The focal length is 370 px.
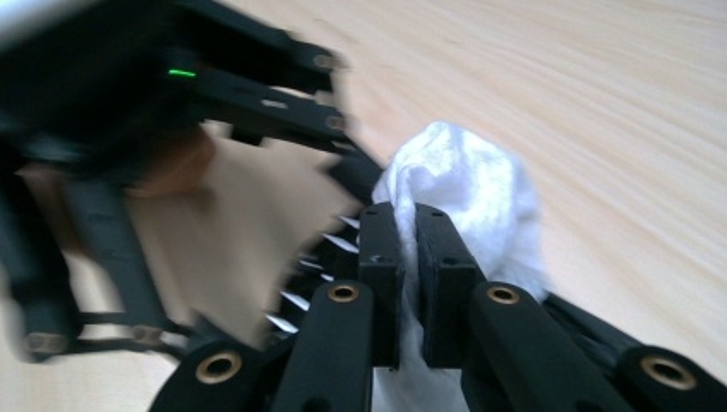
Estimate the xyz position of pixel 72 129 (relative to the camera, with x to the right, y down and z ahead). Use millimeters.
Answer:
(-77, -20, 98)

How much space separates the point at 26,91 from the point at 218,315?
0.349 ft

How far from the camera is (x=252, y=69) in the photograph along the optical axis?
130 mm

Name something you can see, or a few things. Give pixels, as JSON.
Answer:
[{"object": "crumpled white wipe", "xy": [467, 172]}]

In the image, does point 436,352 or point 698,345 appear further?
point 698,345

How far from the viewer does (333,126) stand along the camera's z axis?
0.432ft

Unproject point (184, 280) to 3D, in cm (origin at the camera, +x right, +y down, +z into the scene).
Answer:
(-8.3, 3.5, 17.3)

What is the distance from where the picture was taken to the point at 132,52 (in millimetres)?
103

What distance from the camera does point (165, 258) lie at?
182mm

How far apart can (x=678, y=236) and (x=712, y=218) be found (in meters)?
0.02

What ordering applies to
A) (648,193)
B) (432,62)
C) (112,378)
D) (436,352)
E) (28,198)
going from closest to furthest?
1. (436,352)
2. (28,198)
3. (112,378)
4. (648,193)
5. (432,62)

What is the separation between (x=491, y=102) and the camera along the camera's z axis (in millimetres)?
237

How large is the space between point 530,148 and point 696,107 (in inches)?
4.18

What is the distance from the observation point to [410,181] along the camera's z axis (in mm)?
99

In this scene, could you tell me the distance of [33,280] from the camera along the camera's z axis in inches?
3.58

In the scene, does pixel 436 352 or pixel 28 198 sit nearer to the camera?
pixel 436 352

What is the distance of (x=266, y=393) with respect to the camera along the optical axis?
0.06 metres

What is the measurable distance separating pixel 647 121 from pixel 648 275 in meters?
0.11
